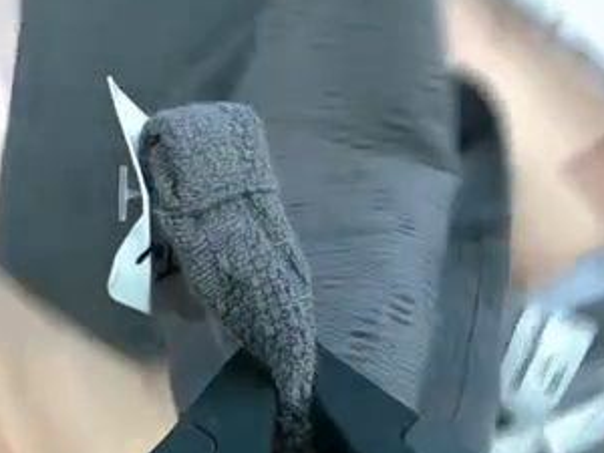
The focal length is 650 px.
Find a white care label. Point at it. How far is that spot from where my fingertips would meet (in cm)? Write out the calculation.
Where the fingertips would meet: pixel (285, 367), depth ≈ 10.9 cm
White care label: pixel (550, 343), depth ≈ 30.8 cm
Ahead = object depth − fingertip depth = 30.8 − 10.9 = 19.9 cm
Right of the fingertips ≈ 14.6 cm
Down from the fingertips ≈ 2.3 cm
Total distance = √(ahead² + right² + down²) = √(19.9² + 14.6² + 2.3²) = 24.8 cm
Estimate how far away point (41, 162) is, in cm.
42.1
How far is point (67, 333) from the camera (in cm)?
38.9
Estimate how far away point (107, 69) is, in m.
0.433
